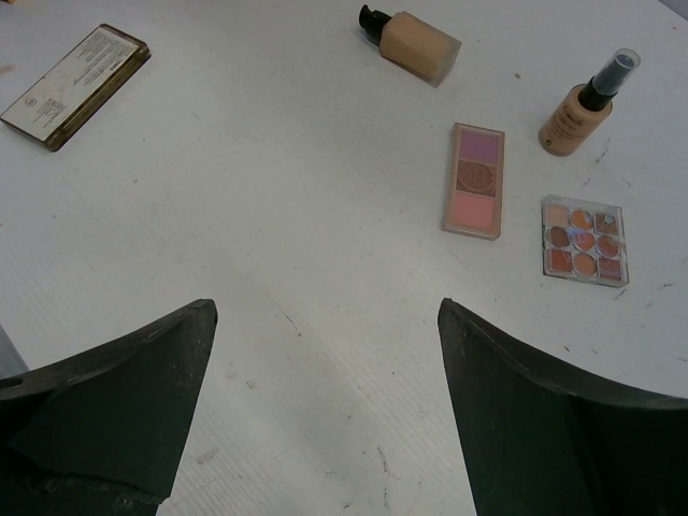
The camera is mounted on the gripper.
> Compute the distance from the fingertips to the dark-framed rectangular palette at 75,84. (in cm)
35.3
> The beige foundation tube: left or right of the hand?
right
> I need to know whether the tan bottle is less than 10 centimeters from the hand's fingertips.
No
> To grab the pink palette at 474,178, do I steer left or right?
right
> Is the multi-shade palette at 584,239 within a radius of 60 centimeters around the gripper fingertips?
Yes
